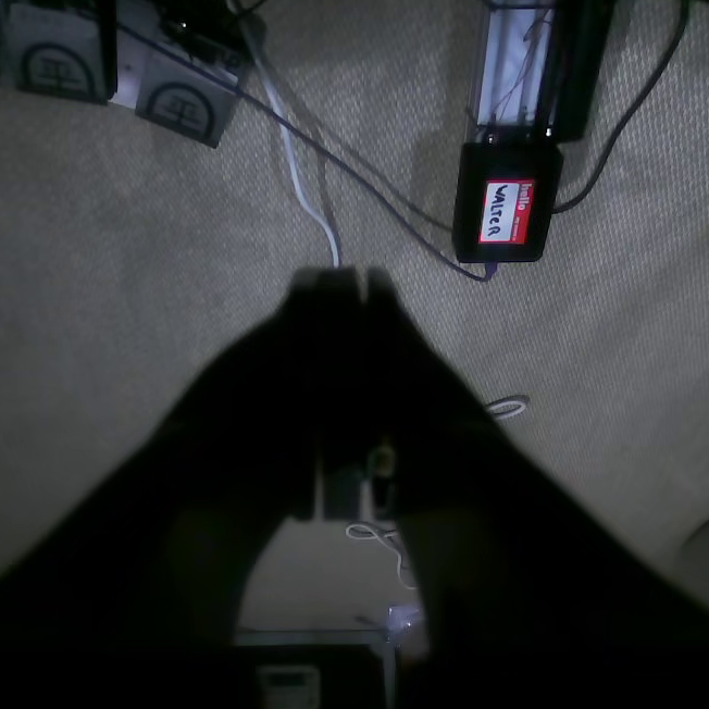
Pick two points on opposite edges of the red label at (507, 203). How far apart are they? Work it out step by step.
Actual span: about 6.7 cm
Edge pixels: (502, 243), (511, 179)
Span in the image = sqrt((511 - 502)^2 + (243 - 179)^2) = 65 px
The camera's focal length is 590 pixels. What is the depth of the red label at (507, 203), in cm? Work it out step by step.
Depth = focal length * actual span / span in the image = 590 * 6.7 / 65 = 60.8 cm
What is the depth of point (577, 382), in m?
0.864
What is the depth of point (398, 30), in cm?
58.7
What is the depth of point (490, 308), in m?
0.789
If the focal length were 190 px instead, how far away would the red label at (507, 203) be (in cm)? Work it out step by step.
Depth = focal length * actual span / span in the image = 190 * 6.7 / 65 = 19.6 cm
